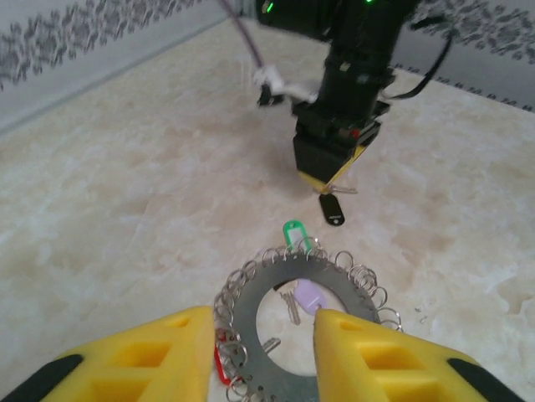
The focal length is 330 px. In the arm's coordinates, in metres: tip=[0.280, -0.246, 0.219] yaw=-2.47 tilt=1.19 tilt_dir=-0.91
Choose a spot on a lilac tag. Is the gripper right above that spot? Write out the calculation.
Lilac tag: at (309, 296)
Where the gripper would land: below the picture
Gap right in the picture ≈ 0.048 m
Gap up in the picture ≈ 0.107 m
Picture right, in the arm's axes = (cos(yaw), sin(yaw)) = (cos(-2.47), sin(-2.47)) = (-0.783, -0.622)
Picture up, in the arm's axes = (-sin(yaw), cos(yaw)) = (0.622, -0.783)
Move = gap right × picture right + gap up × picture up = 0.048 × (-0.783, -0.622) + 0.107 × (0.622, -0.783) = (0.029, -0.114) m
New position = tip + move = (0.280, -0.246) + (0.029, -0.114) = (0.309, -0.360) m
Length of the move = √(0.029² + (-0.114)²) = 0.118 m
Lined up (within 0.02 m)? 0.118 ≥ 0.02, so no
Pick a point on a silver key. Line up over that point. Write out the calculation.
Silver key: at (287, 289)
Where the gripper would land: below the picture
Gap right in the picture ≈ 0.027 m
Gap up in the picture ≈ 0.115 m
Picture right, in the arm's axes = (cos(yaw), sin(yaw)) = (cos(-2.47), sin(-2.47)) = (-0.783, -0.622)
Picture up, in the arm's axes = (-sin(yaw), cos(yaw)) = (0.622, -0.783)
Move = gap right × picture right + gap up × picture up = 0.027 × (-0.783, -0.622) + 0.115 × (0.622, -0.783) = (0.050, -0.107) m
New position = tip + move = (0.280, -0.246) + (0.050, -0.107) = (0.330, -0.353) m
Length of the move = √(0.050² + (-0.107)²) = 0.118 m
Lined up before moving (within 0.02 m)? 0.118 ≥ 0.02, so no
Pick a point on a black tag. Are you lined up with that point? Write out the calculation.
Black tag: at (333, 213)
Where the gripper would land: below the picture
Gap right in the picture ≈ 0.081 m
Gap up in the picture ≈ 0.205 m
Picture right, in the arm's axes = (cos(yaw), sin(yaw)) = (cos(-2.47), sin(-2.47)) = (-0.783, -0.622)
Picture up, in the arm's axes = (-sin(yaw), cos(yaw)) = (0.622, -0.783)
Move = gap right × picture right + gap up × picture up = 0.081 × (-0.783, -0.622) + 0.205 × (0.622, -0.783) = (0.064, -0.211) m
New position = tip + move = (0.280, -0.246) + (0.064, -0.211) = (0.344, -0.457) m
Length of the move = √(0.064² + (-0.211)²) = 0.220 m
Lined up (within 0.02 m)? 0.220 ≥ 0.02, so no
